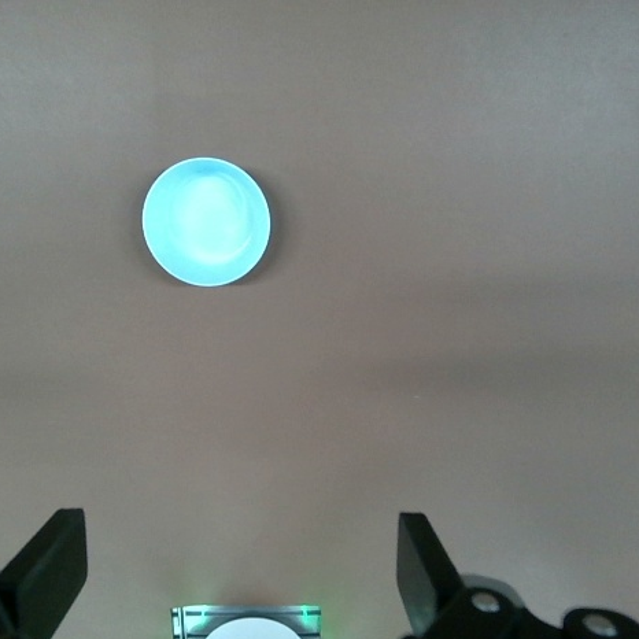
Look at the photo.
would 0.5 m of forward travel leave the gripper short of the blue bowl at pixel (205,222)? No.
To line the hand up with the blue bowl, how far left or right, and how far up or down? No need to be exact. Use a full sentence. In the wrist camera view, aligning the jaws with the blue bowl takes a move of 0.06 m left and 0.13 m up.
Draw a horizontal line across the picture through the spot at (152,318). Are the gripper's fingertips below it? Yes.
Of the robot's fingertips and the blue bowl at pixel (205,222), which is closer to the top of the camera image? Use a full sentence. The blue bowl at pixel (205,222) is nearer the top of the camera image than the robot's fingertips.
